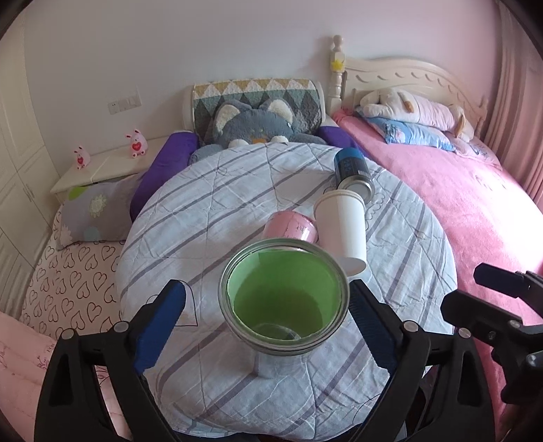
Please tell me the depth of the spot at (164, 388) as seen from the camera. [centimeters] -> It's 15.8 cm away.
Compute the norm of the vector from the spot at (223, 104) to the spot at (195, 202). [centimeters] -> Around 77.6 cm, point to point.
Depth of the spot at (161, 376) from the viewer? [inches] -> 6.5 in.
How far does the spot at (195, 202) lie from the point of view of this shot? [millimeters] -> I'd estimate 354 mm.
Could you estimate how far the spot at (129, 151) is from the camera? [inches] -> I'd say 43.2 in.
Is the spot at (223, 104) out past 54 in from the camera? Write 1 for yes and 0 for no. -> 0
